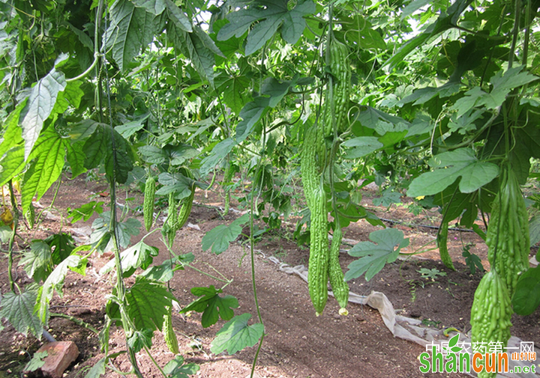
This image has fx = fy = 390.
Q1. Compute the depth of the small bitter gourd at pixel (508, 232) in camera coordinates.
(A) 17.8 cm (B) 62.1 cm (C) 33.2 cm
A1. (B)

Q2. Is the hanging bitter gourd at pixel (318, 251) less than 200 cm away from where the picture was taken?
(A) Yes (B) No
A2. (A)

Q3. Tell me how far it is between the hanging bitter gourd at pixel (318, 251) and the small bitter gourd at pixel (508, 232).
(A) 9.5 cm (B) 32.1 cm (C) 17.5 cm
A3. (B)

